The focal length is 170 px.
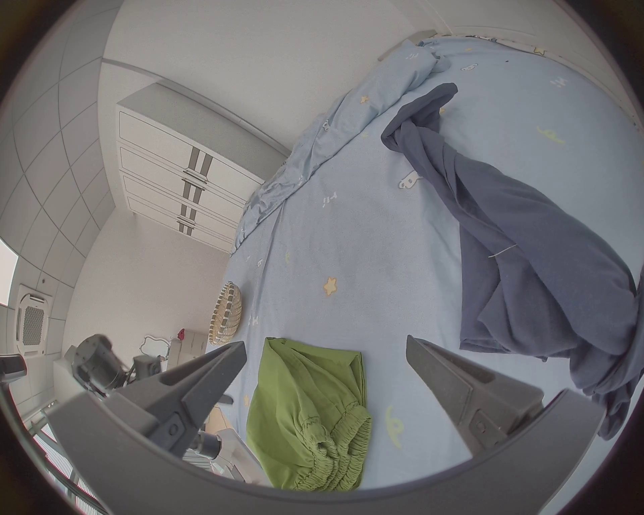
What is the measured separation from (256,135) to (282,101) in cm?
42.2

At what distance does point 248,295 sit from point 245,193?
1156mm

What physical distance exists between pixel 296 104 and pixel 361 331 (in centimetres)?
169.0

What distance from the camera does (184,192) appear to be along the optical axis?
140.3cm

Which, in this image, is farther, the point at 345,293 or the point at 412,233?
the point at 345,293

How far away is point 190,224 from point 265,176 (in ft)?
4.375

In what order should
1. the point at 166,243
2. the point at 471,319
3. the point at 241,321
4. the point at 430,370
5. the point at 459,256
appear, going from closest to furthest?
1. the point at 430,370
2. the point at 471,319
3. the point at 459,256
4. the point at 241,321
5. the point at 166,243

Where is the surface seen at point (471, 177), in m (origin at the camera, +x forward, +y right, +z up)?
(0.132, 0.153, 0.082)

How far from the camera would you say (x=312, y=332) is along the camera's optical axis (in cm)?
30.5

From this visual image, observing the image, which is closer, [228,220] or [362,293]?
[362,293]

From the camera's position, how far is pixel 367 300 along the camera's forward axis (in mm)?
244

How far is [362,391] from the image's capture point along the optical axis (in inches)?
7.38

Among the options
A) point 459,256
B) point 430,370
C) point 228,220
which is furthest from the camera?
point 228,220

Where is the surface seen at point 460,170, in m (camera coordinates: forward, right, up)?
(0.145, 0.152, 0.096)

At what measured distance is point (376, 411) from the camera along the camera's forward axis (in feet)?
0.535

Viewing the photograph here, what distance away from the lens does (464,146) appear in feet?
0.631

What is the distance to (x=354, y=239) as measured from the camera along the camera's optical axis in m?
0.318

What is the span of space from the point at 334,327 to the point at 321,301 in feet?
0.203

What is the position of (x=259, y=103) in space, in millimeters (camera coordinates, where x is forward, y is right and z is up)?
(1134, -527, 1326)

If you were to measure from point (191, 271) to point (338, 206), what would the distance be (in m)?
3.092

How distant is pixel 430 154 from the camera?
189mm

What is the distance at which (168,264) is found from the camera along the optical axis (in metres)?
2.252

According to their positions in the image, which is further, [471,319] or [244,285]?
[244,285]
